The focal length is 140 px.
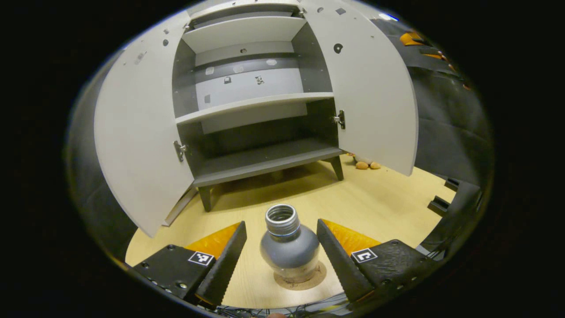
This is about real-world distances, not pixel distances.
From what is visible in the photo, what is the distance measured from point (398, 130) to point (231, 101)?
1.935ft

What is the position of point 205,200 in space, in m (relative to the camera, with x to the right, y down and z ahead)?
(-0.230, 0.133, 0.371)

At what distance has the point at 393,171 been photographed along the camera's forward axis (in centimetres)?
40.7

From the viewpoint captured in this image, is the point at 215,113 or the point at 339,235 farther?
the point at 215,113

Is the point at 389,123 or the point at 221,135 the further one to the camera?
the point at 221,135

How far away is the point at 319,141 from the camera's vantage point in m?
0.484

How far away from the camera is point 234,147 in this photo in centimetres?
57.0

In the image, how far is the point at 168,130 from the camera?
0.234 metres

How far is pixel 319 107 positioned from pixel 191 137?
0.442 m

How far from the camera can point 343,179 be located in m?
0.428

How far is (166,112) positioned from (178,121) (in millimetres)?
50

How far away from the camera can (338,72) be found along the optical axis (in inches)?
11.17

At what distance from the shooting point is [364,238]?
86 mm

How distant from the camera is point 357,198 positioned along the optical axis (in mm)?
330

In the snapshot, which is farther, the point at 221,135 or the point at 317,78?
the point at 221,135

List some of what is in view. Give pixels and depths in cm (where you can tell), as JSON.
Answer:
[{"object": "grey cabinet", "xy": [260, 110], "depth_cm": 54.1}, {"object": "silver bottle", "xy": [289, 252], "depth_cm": 10.2}, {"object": "round cork coaster", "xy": [301, 280]}]

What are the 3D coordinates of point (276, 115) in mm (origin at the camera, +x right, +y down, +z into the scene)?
(-20, -222, 566)

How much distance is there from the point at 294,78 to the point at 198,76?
1.459 ft
